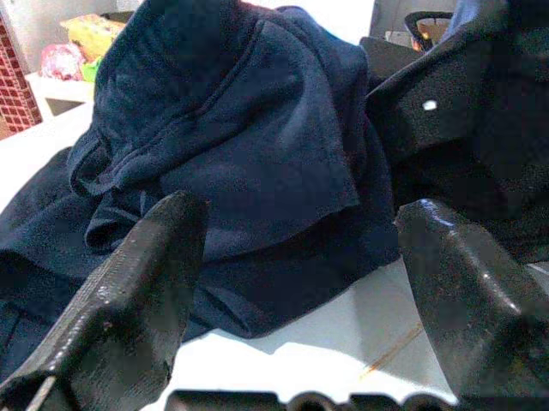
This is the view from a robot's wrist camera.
deeper of the point at [159, 390] and the point at [47, 125]:
The point at [47, 125]
the point at [417, 256] → the point at [159, 390] length:
68 millimetres
viewer distance to the point at [501, 268]:
65 millimetres
the point at [440, 360] depth:
82 millimetres
the point at [500, 390] range from camera:
63 millimetres
camera range gap the point at [417, 256] over the point at [410, 398]:
36 millimetres
